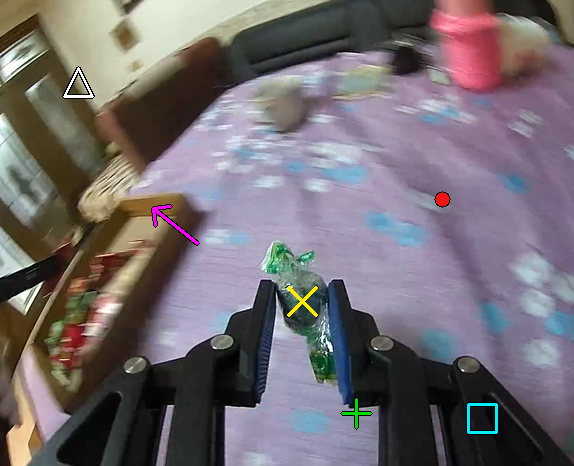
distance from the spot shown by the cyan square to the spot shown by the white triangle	148.3 inches
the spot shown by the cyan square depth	1.7 inches
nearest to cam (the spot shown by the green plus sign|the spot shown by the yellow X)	the spot shown by the yellow X
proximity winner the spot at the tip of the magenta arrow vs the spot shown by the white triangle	the spot at the tip of the magenta arrow
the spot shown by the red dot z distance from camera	8.3 inches
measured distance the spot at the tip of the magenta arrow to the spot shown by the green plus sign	14.6 inches
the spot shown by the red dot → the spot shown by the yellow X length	6.5 inches
